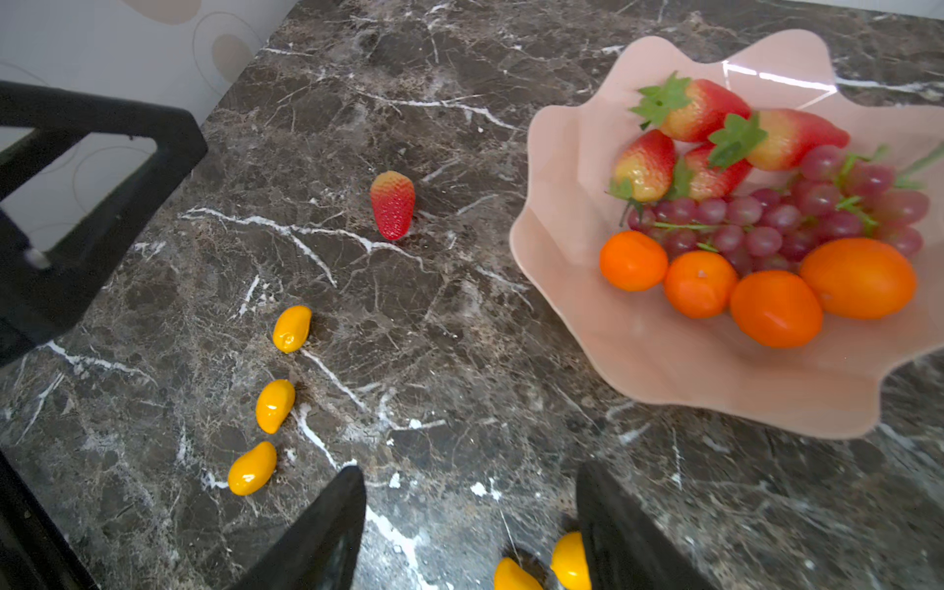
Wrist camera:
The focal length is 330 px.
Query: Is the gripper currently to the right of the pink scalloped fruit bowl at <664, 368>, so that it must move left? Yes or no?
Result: no
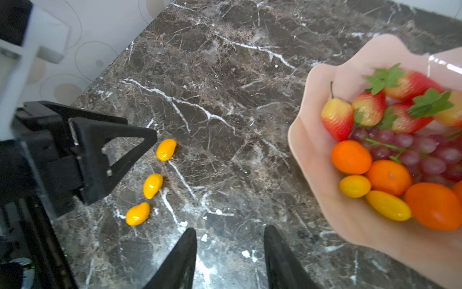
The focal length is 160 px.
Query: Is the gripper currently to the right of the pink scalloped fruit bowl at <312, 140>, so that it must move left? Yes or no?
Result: no
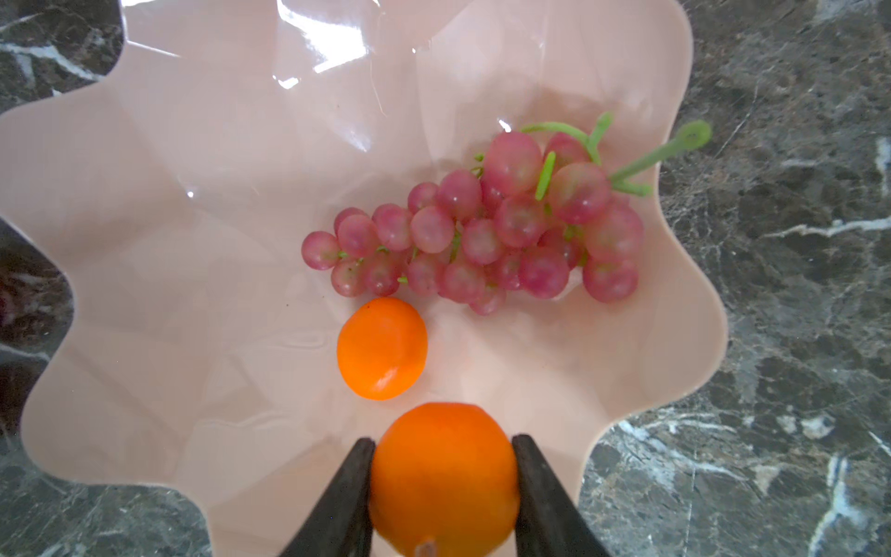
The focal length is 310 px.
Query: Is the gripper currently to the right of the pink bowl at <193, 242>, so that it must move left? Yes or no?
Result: yes
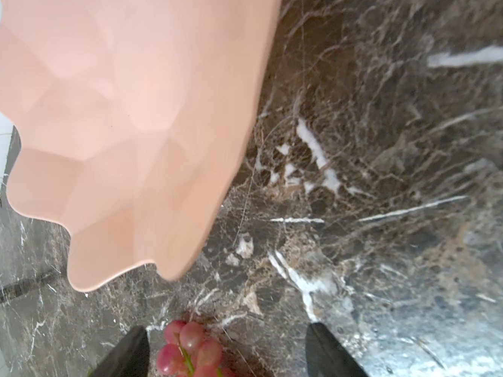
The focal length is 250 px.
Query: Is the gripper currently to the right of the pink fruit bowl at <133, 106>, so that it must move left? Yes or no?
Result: yes
